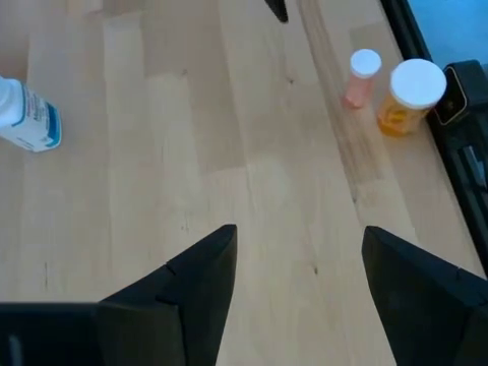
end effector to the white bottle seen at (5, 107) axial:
0.199 m
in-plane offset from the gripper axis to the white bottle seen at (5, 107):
left by 0.248 m / up by 0.022 m
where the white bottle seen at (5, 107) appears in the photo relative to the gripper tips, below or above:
above
